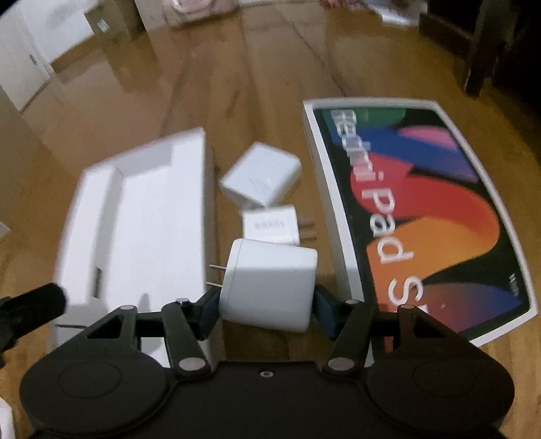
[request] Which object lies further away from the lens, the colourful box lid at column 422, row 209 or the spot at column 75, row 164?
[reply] The spot at column 75, row 164
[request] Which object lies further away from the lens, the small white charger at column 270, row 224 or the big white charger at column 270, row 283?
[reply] The small white charger
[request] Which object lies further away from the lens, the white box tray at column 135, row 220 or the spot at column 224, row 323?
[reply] The white box tray at column 135, row 220
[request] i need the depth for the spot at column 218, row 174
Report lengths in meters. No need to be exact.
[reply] Approximately 0.27 meters
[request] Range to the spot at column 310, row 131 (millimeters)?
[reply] Approximately 235 millimeters
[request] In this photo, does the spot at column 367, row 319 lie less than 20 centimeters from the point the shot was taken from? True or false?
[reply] True
